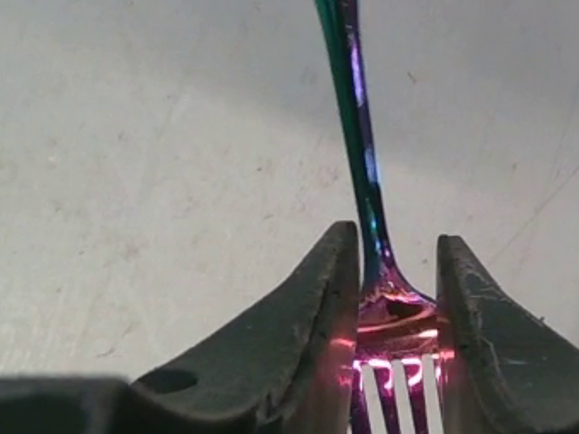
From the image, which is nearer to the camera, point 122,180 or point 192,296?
point 122,180

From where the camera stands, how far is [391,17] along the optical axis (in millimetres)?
292

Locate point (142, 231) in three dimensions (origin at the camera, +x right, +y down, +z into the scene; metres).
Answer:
(-0.049, 0.005, 0.262)

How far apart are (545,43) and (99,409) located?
35.4 centimetres

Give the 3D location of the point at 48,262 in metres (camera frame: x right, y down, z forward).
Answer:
(-0.075, 0.014, 0.247)

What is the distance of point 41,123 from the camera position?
233 mm

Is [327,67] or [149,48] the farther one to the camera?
[327,67]

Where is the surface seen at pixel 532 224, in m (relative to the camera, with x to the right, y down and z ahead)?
(0.132, 0.005, 0.385)

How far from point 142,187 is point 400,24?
0.122m

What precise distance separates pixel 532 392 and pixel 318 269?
56 millimetres

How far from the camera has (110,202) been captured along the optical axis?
0.252 meters

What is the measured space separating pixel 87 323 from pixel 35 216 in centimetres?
4.3

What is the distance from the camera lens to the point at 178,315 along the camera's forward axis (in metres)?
0.280

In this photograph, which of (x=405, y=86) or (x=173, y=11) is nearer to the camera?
(x=173, y=11)

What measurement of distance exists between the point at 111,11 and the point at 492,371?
0.190 metres

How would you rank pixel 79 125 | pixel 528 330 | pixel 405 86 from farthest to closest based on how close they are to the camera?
pixel 405 86
pixel 79 125
pixel 528 330

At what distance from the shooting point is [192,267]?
27.7 cm

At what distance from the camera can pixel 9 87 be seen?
0.738 feet

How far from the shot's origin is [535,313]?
41.0 cm

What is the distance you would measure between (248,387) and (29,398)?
1.67 inches

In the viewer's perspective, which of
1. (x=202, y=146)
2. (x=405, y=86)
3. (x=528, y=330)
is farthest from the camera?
(x=405, y=86)

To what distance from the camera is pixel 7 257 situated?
0.240 meters

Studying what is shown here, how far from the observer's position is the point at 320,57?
279mm
